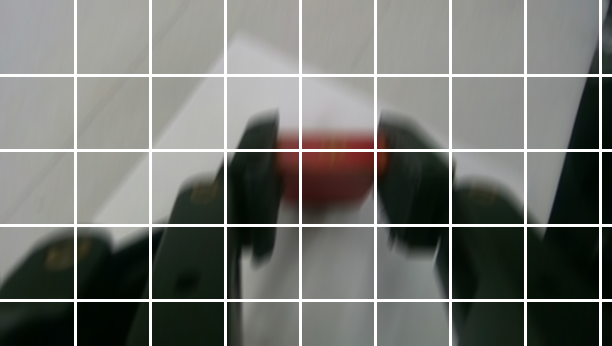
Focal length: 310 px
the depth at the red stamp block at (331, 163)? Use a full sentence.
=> The estimated depth of the red stamp block at (331, 163) from the camera is 8.2 cm.
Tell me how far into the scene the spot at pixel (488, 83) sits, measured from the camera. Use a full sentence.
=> From the viewpoint of this photo, the spot at pixel (488, 83) is 15.6 cm away.
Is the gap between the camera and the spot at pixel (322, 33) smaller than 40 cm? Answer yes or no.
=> yes
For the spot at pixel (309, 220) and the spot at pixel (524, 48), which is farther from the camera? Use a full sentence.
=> Comparing the spot at pixel (524, 48) and the spot at pixel (309, 220), the more distant object is the spot at pixel (524, 48).
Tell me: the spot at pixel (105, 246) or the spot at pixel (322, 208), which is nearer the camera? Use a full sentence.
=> Of the spot at pixel (105, 246) and the spot at pixel (322, 208), the lower depth value goes to the spot at pixel (105, 246).
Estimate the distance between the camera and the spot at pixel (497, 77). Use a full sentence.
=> The distance from the camera to the spot at pixel (497, 77) is 15.7 cm.
